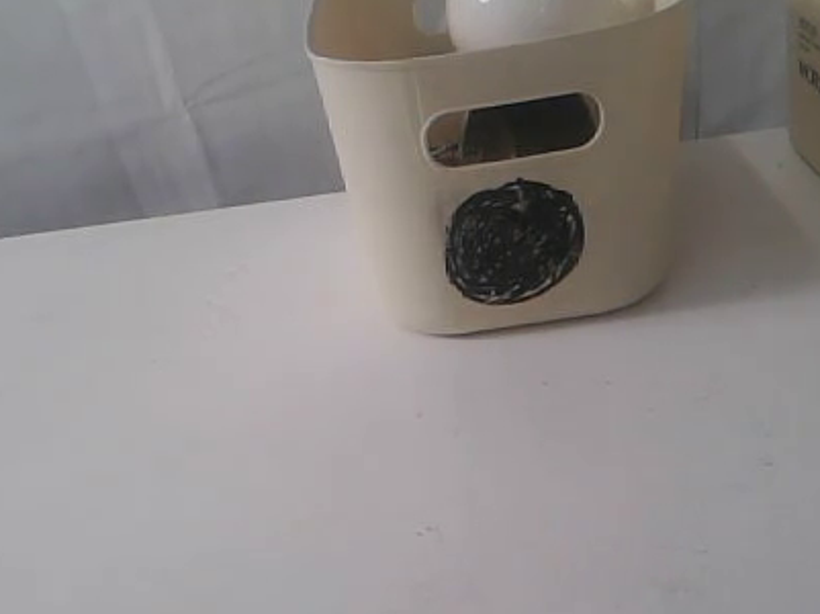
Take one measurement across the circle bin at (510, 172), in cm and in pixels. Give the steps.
Physical size ≈ 15.8 cm
Edges: (340, 156), (677, 156)
Apparent size = 677 − 340 = 337 px
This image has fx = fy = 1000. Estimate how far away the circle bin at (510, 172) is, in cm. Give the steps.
Depth = focal length × physical size / apparent size = 1000 × 15.8 / 337 = 46.9 cm
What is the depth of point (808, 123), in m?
0.595
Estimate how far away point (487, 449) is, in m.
0.434
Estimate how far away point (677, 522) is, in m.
0.379
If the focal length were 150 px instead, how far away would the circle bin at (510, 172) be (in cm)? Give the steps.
Depth = focal length × physical size / apparent size = 150 × 15.8 / 337 = 7.0 cm
